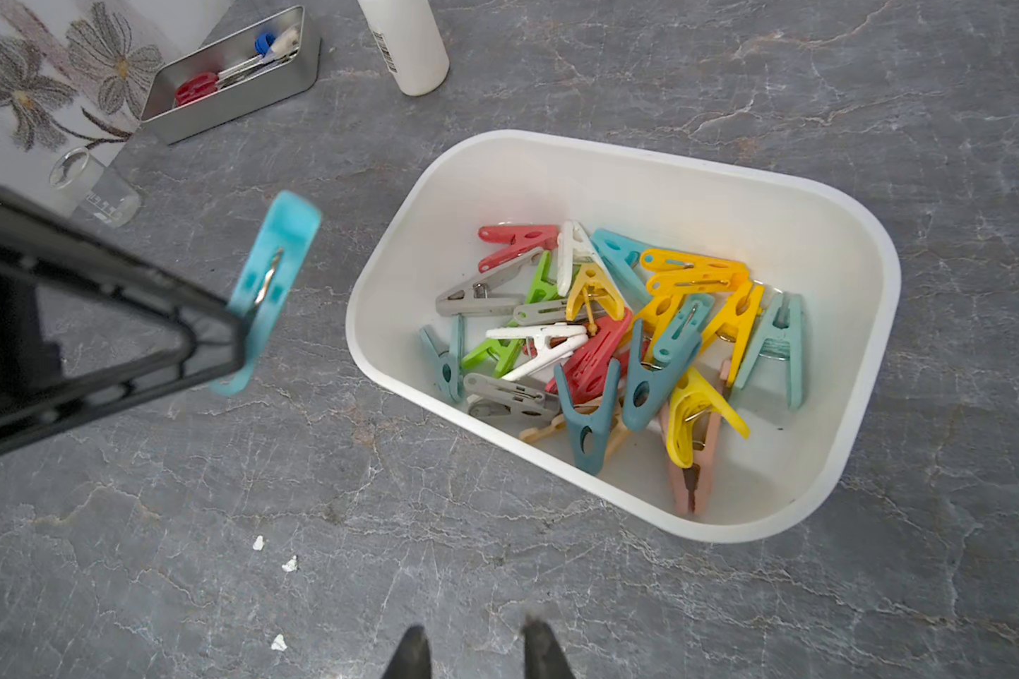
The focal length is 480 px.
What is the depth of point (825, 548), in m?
0.220
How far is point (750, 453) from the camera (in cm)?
24.1
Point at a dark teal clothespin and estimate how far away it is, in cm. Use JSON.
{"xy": [581, 425], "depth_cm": 24.3}
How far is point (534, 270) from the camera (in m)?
0.318
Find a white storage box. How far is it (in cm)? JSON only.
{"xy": [779, 222], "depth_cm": 23.4}
